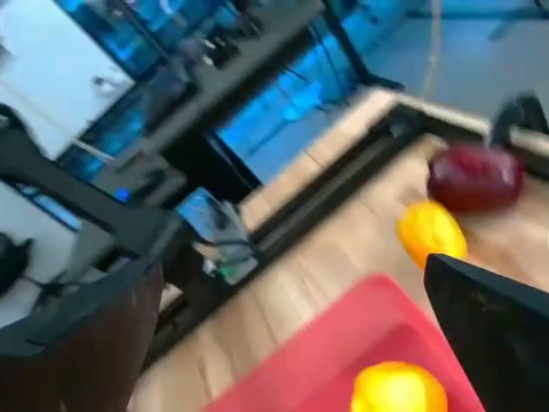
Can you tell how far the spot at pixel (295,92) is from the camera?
291.3 cm.
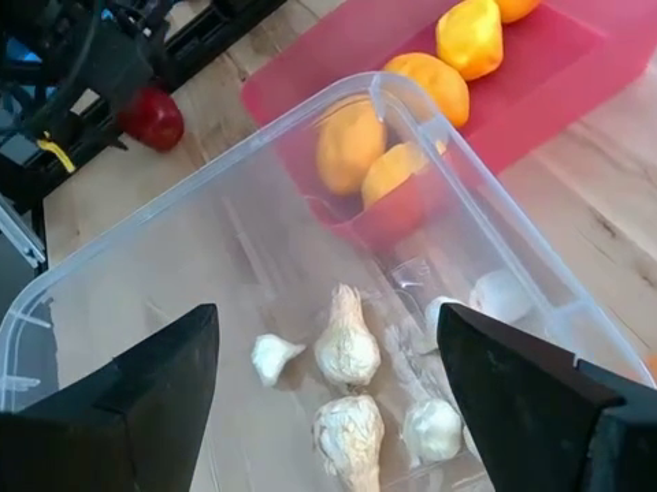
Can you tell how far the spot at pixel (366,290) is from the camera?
32.4 cm.
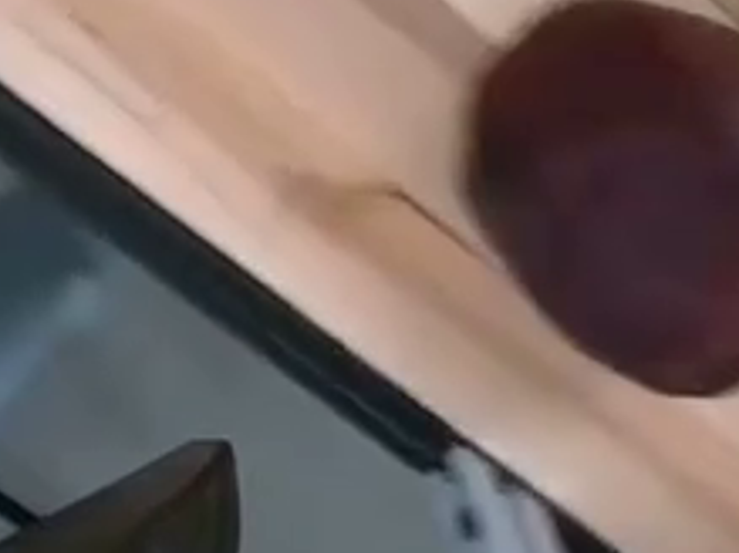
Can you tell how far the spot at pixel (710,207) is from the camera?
20.2 cm.
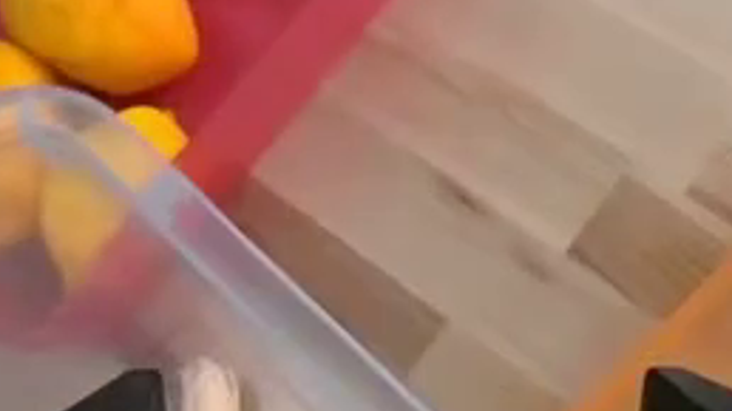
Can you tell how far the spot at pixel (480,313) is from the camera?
33.4 cm.
